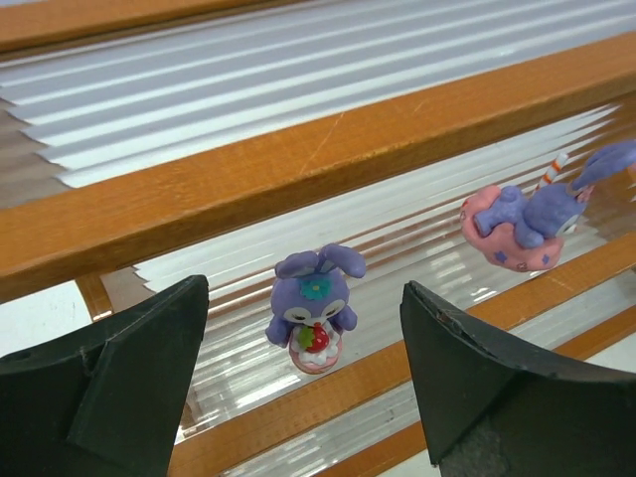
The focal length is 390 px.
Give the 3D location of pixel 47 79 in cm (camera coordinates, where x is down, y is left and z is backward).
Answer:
(-5.4, 8.9, -12.8)

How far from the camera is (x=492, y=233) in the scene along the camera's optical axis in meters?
0.226

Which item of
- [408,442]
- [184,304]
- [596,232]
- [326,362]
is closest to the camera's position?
[184,304]

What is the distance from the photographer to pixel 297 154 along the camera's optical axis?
0.312 ft

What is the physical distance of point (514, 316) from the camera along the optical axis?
0.713 ft

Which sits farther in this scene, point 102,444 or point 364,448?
point 364,448

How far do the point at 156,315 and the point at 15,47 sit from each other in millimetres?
94

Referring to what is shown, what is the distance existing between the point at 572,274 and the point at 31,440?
10.35 inches

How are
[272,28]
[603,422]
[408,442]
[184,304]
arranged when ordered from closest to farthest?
[603,422], [184,304], [272,28], [408,442]

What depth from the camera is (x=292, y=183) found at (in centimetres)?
9.1

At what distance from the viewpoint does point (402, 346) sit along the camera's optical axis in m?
0.206

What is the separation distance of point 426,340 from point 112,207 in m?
0.091

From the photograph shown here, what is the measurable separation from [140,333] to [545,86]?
5.08 inches

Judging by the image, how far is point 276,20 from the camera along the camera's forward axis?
0.489 feet

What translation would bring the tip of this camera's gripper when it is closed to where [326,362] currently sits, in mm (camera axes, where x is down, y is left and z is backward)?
(40, -10, -37)

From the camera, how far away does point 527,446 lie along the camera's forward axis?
6.3cm

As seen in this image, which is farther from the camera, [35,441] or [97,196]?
[97,196]

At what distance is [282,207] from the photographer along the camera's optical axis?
0.312 ft

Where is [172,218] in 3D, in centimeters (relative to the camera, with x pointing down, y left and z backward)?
(-0.5, 3.1, -8.4)

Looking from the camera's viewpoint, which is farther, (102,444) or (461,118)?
(461,118)

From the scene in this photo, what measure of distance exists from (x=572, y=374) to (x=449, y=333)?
0.035 metres

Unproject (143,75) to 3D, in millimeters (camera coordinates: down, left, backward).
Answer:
(-60, 62, -139)

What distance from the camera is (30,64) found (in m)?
0.123

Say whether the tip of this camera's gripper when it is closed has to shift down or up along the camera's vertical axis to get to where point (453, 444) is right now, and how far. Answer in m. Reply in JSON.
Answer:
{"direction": "down", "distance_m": 0.031}

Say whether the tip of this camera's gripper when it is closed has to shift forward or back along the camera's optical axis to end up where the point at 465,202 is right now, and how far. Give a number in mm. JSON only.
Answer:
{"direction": "forward", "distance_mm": 94}

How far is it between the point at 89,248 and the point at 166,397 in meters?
0.053

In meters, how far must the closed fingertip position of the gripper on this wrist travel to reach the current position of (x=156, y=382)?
0.062
